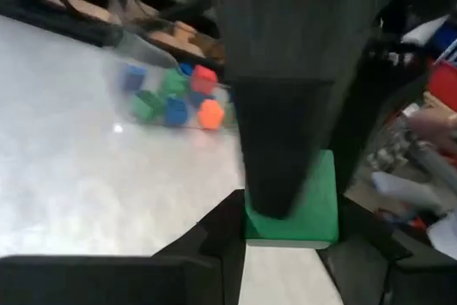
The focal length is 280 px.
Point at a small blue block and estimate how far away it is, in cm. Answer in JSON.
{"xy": [176, 108], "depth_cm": 36.6}
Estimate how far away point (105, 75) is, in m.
0.392
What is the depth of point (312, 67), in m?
0.061
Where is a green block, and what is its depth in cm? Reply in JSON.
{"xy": [147, 106], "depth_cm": 34.4}
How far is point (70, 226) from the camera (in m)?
0.220
